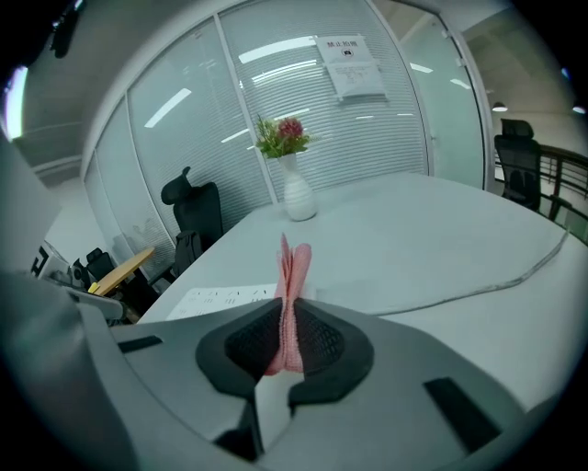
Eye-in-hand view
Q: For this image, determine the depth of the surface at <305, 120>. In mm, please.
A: Approx. 669 mm.
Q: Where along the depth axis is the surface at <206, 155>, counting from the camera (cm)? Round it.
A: Approx. 79 cm.
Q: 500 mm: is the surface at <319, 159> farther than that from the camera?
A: Yes.
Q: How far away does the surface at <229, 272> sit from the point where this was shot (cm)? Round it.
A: Approx. 29 cm.
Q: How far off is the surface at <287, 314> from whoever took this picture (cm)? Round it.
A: Approx. 10 cm.
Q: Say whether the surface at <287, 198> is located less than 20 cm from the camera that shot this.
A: No.
